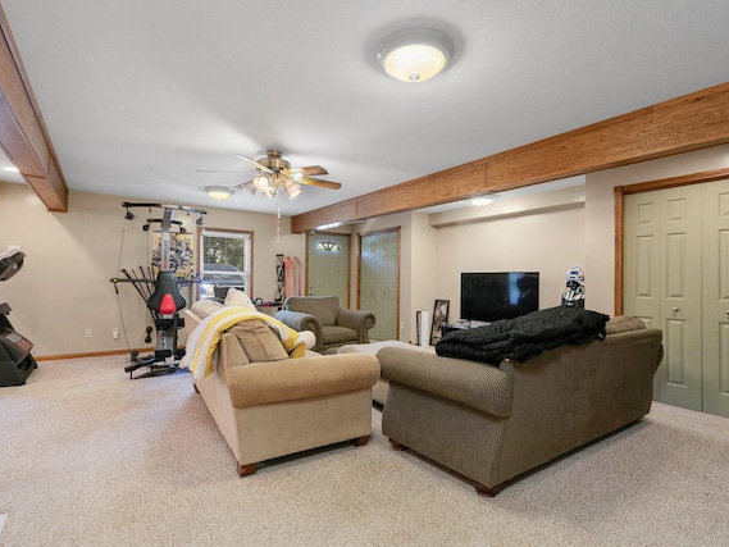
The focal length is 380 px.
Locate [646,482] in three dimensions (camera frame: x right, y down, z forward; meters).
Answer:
(1.63, 1.21, 2.22)

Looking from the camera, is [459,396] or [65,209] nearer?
[459,396]

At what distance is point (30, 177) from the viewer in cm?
367

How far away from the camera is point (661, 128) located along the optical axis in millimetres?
2526

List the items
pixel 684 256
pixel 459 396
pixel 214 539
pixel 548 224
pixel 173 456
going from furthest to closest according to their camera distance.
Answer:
pixel 548 224 → pixel 684 256 → pixel 173 456 → pixel 459 396 → pixel 214 539

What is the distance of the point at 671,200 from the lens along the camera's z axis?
3570 mm

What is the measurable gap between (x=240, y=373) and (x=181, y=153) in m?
2.52

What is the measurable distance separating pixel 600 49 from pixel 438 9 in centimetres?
92

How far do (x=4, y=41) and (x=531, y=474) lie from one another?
367 centimetres

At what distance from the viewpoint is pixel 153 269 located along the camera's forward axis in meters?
5.74

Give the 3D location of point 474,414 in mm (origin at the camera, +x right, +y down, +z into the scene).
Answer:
(593, 760, 2060)

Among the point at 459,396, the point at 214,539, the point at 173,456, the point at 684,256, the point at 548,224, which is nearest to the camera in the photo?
the point at 214,539

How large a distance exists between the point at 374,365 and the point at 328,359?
1.08 ft

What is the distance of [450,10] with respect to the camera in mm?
1706

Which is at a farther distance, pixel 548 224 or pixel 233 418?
pixel 548 224

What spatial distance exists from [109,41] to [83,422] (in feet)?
9.15

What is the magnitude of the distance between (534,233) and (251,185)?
378 cm

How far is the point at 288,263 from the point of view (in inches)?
280

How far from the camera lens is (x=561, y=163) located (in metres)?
3.06

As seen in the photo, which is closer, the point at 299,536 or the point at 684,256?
the point at 299,536

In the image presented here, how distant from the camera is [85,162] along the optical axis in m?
3.97

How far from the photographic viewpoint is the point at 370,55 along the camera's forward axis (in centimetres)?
204

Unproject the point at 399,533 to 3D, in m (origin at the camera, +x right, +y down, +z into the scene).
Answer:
(0.16, 1.18, 1.73)
